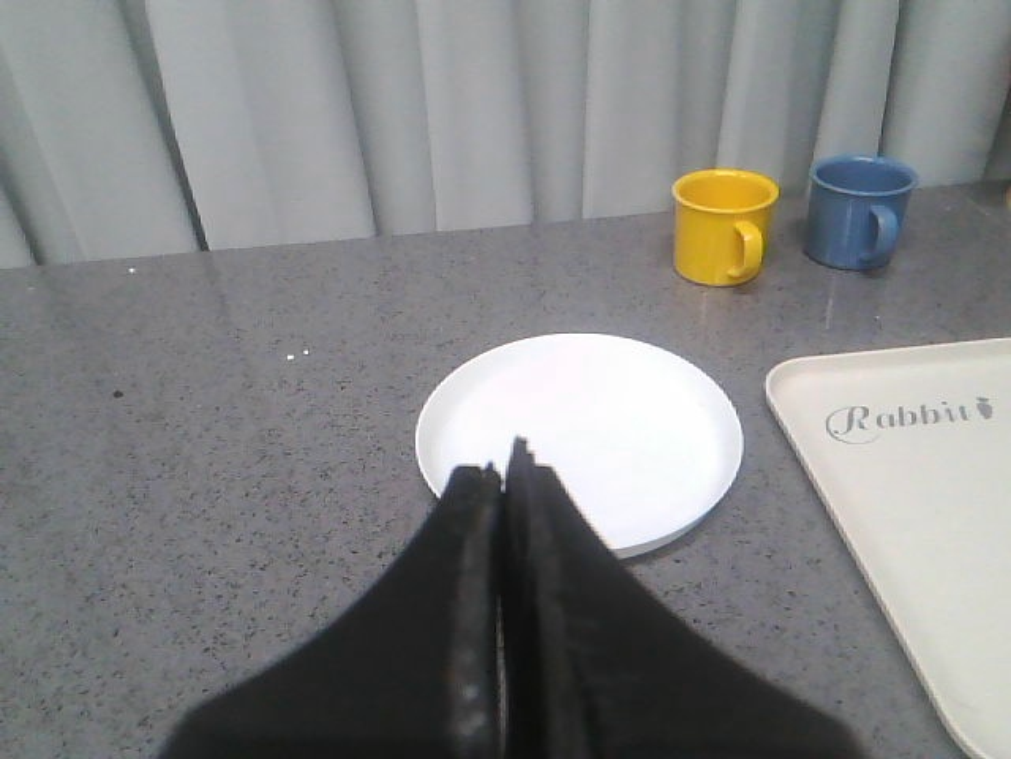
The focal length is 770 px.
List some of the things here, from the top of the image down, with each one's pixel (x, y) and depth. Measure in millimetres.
- white curtain: [128, 127], 635 mm
- blue mug: [858, 204], 567 mm
- yellow mug: [722, 220], 559 mm
- white plate: [643, 441], 461 mm
- beige tray: [907, 451], 432 mm

